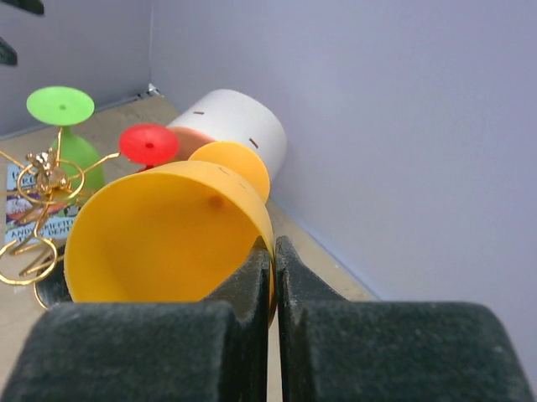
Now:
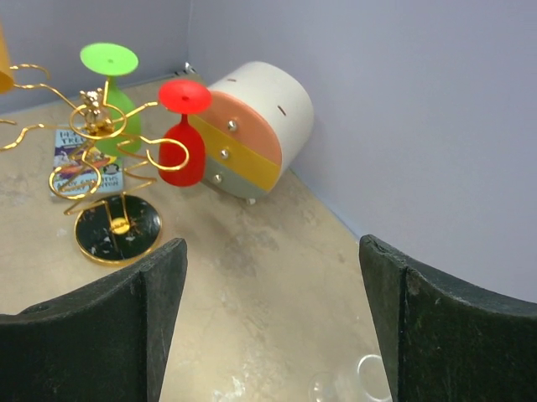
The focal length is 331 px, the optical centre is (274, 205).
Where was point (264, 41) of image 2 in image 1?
[230, 65]
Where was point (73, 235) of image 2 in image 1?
[32, 290]
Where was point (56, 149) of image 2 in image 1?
[8, 192]
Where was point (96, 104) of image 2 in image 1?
[47, 166]
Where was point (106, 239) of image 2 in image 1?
hidden
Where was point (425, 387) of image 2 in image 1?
on the gripper
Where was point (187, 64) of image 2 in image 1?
[150, 86]
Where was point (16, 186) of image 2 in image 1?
out of view
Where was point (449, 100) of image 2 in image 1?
[422, 129]
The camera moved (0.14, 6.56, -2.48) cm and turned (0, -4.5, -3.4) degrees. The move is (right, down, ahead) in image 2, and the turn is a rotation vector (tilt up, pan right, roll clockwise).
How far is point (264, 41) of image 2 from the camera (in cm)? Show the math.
In image 1: (230, 65)
Lens distortion: small
Corrected for the turn = (230, 65) rotated by (0, 4.5, 3.4) degrees = (265, 64)
Shift in y = 64 - 41 = 23 px
Pixels from centre = 64 - 205 = -141 px
Depth = (focal length * move down - pixels from centre * move ahead) / shift = (331 * 6.56 - (-141) * (-2.48)) / 23 = (2171.36 - 349.68) / 23 = 1821.68 / 23 = 79.2 cm
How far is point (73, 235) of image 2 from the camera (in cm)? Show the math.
In image 1: (32, 290)
Lens distortion: small
Corrected for the turn = (32, 290) rotated by (0, 4.5, 3.4) degrees = (66, 273)
Shift in y = 273 - 235 = 38 px
Pixels from centre = 273 - 205 = 68 px
Depth = (focal length * move down - pixels from centre * move ahead) / shift = (331 * 6.56 - 68 * (-2.48)) / 38 = (2171.36 - (-168.64)) / 38 = 2340 / 38 = 61.6 cm
